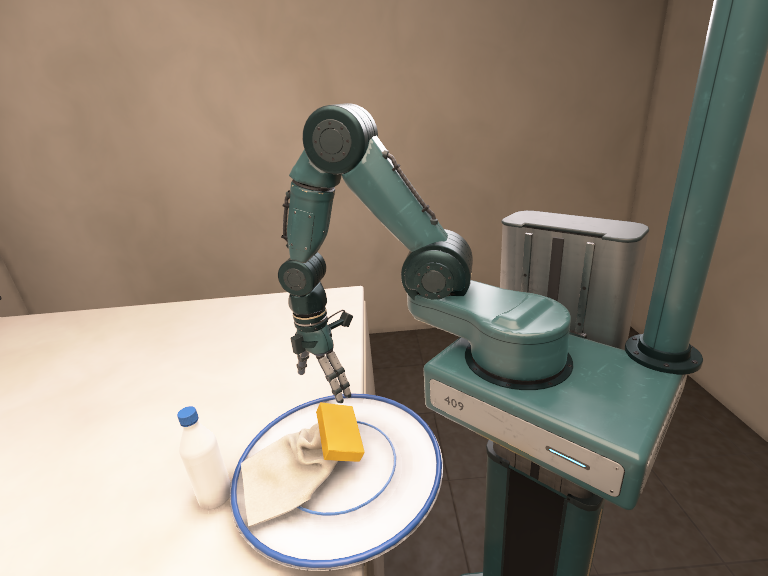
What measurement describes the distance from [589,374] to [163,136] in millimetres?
2695

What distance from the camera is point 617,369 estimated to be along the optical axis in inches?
21.59

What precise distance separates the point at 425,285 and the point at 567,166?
2.457 m

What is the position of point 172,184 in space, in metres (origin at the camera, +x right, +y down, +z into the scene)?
(-1.321, -0.646, 2.588)

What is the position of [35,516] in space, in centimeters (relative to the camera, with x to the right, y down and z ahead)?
(-70.2, 46.0, 83.4)

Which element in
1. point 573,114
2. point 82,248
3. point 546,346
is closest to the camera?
point 546,346

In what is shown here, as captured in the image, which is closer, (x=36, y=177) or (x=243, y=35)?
(x=243, y=35)

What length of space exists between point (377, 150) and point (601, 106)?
252.1 cm

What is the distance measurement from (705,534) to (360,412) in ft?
4.981

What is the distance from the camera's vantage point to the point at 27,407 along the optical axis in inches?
45.74

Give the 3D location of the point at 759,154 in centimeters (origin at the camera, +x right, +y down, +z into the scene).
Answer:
(166.8, -59.3, 184.0)

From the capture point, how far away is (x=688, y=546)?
5.016 ft

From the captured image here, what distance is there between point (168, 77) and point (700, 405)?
340.3 cm

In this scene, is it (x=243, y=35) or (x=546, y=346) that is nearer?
(x=546, y=346)

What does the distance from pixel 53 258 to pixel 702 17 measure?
4023 mm

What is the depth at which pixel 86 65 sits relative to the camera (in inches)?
90.70

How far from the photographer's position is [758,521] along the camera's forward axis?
159.3cm

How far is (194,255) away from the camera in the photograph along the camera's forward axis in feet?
9.134

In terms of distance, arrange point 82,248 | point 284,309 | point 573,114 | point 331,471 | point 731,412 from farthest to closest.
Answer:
point 82,248
point 573,114
point 731,412
point 284,309
point 331,471

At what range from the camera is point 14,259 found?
274.2 cm

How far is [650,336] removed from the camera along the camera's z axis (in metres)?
0.552

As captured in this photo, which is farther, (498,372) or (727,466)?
(727,466)

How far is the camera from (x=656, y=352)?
0.546 metres
